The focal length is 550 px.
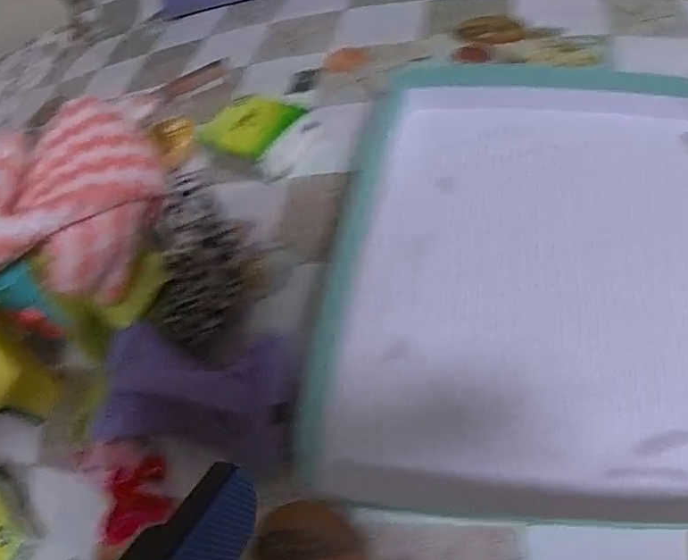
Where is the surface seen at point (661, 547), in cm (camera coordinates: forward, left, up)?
(16.2, -11.4, -10.1)

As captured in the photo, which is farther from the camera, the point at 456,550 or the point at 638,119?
the point at 638,119

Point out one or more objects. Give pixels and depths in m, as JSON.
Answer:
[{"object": "zigzag cloth", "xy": [51, 203], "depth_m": 0.206}]

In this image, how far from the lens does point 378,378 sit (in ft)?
0.760

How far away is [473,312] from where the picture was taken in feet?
0.775

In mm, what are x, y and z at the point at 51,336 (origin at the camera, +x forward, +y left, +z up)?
(297, 180, -30)

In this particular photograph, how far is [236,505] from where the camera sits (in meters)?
0.097

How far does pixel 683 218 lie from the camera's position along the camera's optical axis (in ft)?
0.760

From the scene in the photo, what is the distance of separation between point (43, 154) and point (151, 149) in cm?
5.6

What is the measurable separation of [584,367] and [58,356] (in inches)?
11.24

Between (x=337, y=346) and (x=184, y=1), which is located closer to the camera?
(x=337, y=346)

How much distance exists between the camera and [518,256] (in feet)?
0.802

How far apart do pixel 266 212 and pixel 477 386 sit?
156 millimetres

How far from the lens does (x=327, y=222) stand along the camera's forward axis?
289 millimetres

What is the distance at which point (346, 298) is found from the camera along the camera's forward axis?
0.811 feet

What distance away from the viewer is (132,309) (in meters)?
0.252

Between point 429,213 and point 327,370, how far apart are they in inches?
3.80

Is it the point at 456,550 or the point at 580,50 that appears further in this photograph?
the point at 580,50
